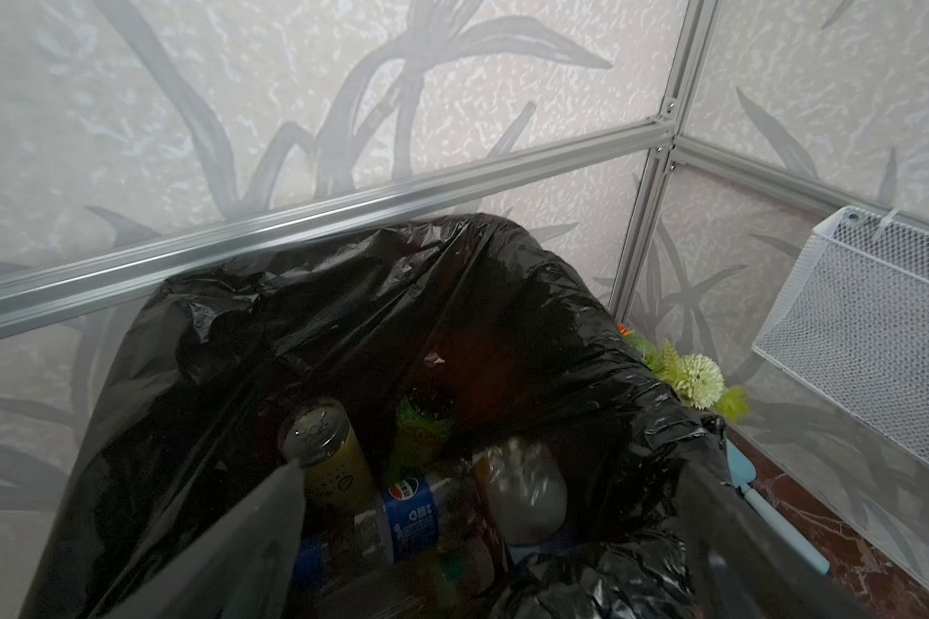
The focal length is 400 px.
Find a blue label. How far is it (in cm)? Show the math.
Pixel: (411, 509)
Endpoints: (389, 522), (437, 513)
Span in the image = √((437 - 389)² + (522 - 513)²) = 49 px
Actual span ≈ 3.9 cm
Depth = focal length × actual span / span in the image = 400 × 3.9 / 49 = 31.8 cm
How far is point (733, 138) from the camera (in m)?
0.58
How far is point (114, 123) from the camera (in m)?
0.28
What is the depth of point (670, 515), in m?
0.19
